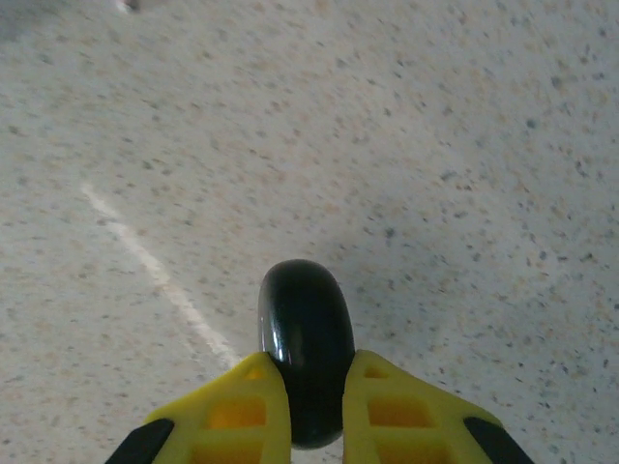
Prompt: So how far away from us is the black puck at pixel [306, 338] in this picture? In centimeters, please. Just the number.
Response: 8.5

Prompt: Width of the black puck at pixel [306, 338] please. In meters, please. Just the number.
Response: 0.019

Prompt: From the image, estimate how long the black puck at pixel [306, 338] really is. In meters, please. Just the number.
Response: 0.045

